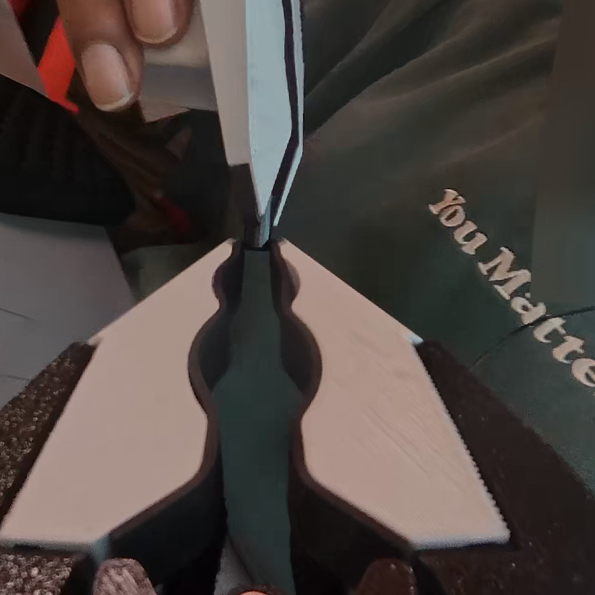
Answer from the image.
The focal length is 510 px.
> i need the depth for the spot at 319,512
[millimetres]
roughly 72 mm
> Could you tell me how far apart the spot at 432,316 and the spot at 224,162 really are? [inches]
roughly 8.5 in
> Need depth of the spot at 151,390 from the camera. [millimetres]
roughly 84 mm
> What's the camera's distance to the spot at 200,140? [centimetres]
roughly 38.6 cm
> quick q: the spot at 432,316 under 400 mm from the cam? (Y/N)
Y
